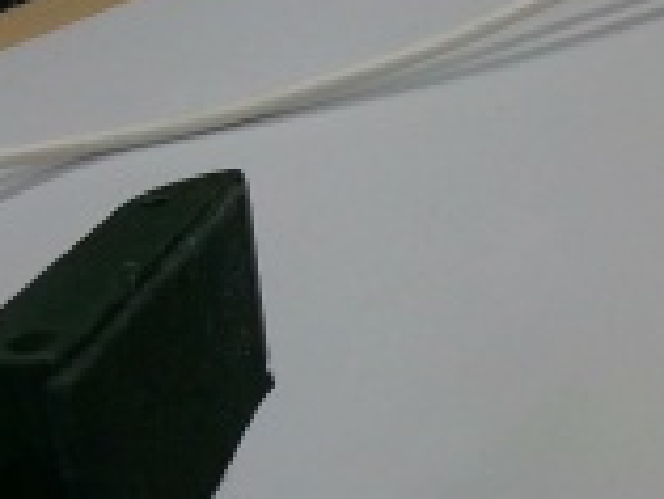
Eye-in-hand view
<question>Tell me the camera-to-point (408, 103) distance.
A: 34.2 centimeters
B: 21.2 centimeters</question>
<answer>A</answer>
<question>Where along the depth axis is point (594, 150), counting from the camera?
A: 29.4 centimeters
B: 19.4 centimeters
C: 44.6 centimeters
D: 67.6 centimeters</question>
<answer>A</answer>
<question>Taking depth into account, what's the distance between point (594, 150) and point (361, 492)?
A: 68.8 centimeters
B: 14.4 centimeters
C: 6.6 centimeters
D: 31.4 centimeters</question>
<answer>B</answer>
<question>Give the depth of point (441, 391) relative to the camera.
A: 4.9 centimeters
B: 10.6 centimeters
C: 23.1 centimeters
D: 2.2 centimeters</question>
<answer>C</answer>
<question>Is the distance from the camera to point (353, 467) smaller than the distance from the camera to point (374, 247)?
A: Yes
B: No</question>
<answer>A</answer>
